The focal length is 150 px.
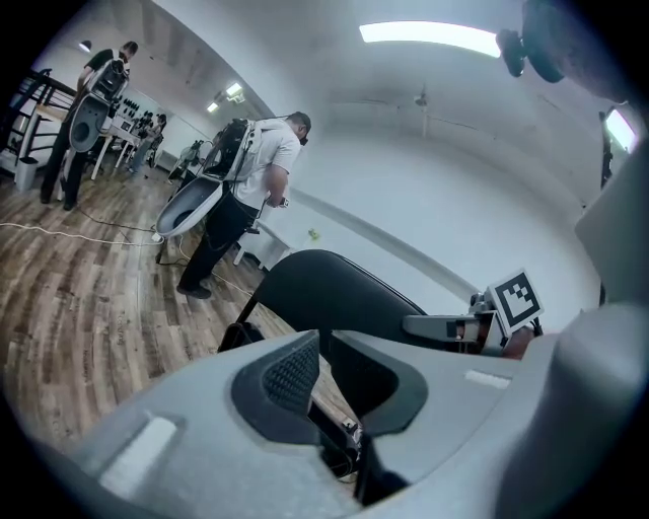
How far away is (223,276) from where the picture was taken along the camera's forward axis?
1669 millimetres

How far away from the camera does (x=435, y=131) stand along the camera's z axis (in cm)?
151.0

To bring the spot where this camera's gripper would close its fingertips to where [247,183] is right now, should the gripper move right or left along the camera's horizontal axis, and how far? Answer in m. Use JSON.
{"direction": "left", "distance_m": 0.526}

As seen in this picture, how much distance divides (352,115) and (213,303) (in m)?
3.505

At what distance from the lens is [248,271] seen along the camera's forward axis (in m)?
2.239

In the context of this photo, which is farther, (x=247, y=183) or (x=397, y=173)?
(x=397, y=173)

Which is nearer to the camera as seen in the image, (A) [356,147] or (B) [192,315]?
(B) [192,315]

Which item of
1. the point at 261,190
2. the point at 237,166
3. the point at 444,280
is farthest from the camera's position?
the point at 444,280

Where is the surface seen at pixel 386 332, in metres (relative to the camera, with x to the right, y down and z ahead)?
(0.093, 0.114, 0.206)

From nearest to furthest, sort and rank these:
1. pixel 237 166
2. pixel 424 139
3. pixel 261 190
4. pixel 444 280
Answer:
pixel 237 166, pixel 261 190, pixel 444 280, pixel 424 139

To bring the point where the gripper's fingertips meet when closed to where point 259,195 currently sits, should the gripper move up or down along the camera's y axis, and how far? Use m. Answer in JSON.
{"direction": "up", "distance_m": 0.494}

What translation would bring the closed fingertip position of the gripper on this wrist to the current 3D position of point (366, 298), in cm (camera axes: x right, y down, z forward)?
(6.2, 1.6, 13.6)

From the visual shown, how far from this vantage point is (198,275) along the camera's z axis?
1039 millimetres

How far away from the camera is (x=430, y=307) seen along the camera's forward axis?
147.7 centimetres

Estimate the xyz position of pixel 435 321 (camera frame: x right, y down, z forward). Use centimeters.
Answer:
(13.8, 8.1, 15.8)

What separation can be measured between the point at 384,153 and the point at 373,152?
175 mm

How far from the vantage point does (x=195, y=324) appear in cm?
86.9

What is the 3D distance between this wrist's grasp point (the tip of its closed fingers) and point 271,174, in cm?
109.8

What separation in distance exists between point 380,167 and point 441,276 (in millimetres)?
1644

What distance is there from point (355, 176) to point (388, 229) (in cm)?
95.5

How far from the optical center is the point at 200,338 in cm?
81.1

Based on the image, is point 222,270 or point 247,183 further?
point 222,270

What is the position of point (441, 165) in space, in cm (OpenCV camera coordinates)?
(156.7, -122.3, 157.6)

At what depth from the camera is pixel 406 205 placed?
1714mm

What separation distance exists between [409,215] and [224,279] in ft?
7.687

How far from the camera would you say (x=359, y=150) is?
6.991 feet

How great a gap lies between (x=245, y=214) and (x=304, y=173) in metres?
1.908
